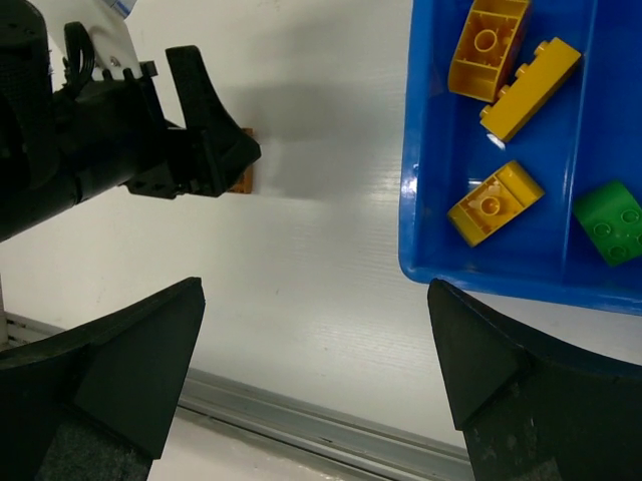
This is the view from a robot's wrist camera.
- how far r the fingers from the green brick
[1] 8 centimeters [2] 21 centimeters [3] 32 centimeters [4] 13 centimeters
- 2
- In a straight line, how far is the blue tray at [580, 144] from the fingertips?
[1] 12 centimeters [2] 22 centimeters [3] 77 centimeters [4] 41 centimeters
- 2
